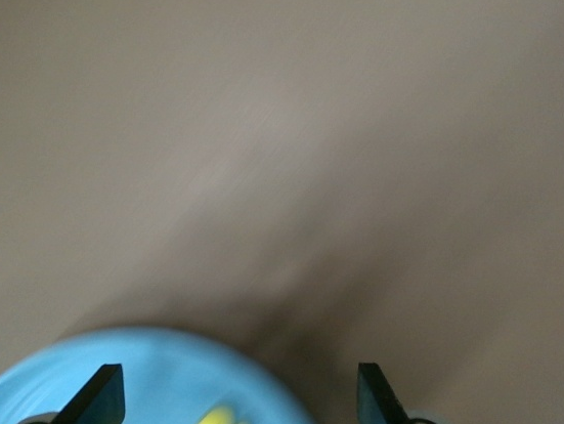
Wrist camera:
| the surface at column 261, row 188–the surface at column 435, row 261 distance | 9.9 centimeters |
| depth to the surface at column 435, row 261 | 21.0 centimeters |
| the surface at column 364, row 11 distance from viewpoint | 20.8 centimeters |
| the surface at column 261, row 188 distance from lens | 20.6 centimeters |
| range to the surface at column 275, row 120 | 20.6 centimeters |
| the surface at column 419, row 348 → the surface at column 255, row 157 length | 13.3 centimeters |
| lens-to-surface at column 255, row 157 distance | 20.6 centimeters |
